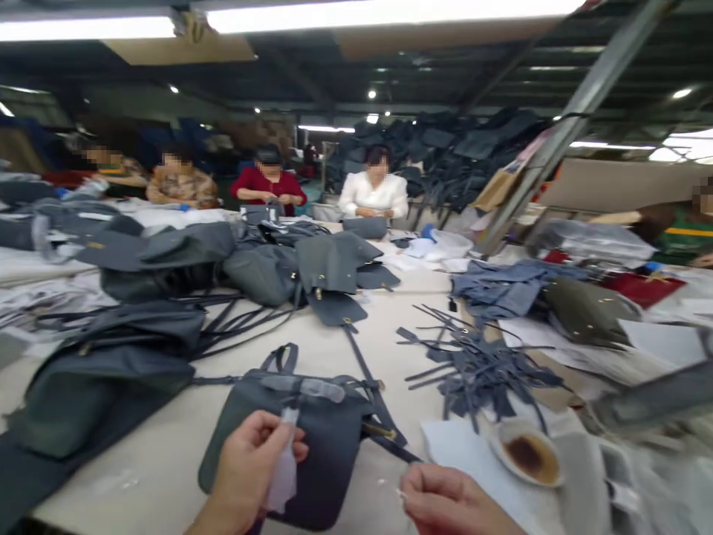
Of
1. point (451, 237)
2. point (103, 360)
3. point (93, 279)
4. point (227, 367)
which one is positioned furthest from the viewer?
point (451, 237)

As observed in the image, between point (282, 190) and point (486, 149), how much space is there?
1617 millimetres

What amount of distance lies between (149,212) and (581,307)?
7.204 ft

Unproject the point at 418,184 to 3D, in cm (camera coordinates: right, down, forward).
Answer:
(55.9, -101.8, 224.7)

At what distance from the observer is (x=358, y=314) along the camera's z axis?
80.5 centimetres

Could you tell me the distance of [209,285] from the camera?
2.601 feet

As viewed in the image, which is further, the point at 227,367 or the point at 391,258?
the point at 391,258

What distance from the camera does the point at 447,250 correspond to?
1.355m

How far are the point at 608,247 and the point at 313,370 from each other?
164.6 cm

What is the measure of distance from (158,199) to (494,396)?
88.15 inches

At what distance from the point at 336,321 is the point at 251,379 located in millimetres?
423

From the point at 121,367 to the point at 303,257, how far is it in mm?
557

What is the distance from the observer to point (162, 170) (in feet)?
4.707

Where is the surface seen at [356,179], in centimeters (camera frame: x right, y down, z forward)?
(-0.4, -78.7, 158.5)

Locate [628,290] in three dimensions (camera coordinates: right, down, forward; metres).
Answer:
(1.055, 0.121, 1.065)

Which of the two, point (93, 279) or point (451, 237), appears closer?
point (93, 279)

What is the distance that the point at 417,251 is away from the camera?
131.2cm

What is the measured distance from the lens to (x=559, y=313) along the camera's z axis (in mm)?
851

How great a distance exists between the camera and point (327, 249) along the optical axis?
0.778 meters

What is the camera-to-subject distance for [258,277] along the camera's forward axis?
743 millimetres

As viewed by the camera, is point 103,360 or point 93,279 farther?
point 93,279

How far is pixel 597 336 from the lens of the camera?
0.742 meters

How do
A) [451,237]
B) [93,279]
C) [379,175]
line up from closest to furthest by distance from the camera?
[93,279] < [451,237] < [379,175]
